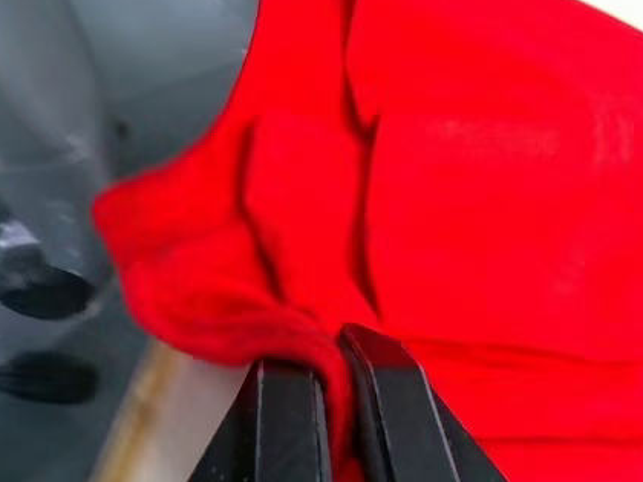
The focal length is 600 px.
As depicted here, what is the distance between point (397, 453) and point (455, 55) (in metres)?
0.126

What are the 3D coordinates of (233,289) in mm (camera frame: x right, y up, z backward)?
(-14, -8, -97)

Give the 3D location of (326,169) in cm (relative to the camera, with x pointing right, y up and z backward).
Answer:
(0.1, 1.5, -12.7)

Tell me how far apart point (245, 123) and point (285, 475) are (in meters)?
0.085

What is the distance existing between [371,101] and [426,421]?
9.6 centimetres

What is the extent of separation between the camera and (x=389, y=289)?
0.380 ft

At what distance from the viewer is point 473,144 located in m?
0.149

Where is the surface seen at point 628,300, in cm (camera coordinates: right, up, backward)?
(7.0, -1.4, -14.0)

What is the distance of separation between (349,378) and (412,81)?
9.9cm

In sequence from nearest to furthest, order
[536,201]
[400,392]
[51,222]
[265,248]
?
1. [400,392]
2. [265,248]
3. [536,201]
4. [51,222]

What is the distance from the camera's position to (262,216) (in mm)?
109

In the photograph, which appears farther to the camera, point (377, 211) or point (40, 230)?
point (40, 230)

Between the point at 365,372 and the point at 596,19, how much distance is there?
0.187m

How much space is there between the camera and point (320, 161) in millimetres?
127

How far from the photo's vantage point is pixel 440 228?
0.428 ft

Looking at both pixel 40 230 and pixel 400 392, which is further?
pixel 40 230

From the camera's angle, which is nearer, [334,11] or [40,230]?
[334,11]

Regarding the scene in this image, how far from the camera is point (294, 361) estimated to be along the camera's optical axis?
0.075m

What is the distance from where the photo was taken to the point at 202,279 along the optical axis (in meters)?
0.099

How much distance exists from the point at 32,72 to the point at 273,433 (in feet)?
1.045

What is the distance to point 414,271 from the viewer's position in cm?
12.0

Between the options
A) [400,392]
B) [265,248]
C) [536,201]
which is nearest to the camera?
[400,392]

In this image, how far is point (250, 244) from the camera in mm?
107
